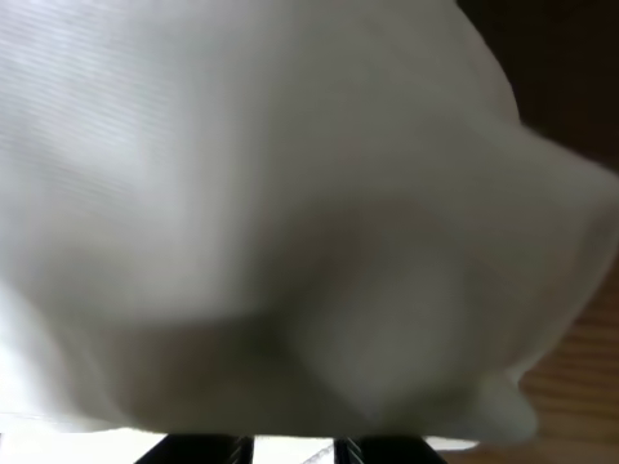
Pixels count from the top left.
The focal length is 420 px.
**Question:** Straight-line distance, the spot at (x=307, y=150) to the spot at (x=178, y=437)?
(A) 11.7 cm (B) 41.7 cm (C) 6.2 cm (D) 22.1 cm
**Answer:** (C) 6.2 cm

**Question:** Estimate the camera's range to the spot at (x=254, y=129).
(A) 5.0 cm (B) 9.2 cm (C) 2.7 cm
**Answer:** (B) 9.2 cm

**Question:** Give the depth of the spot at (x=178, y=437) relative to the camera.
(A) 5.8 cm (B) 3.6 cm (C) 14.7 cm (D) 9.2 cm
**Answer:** (A) 5.8 cm

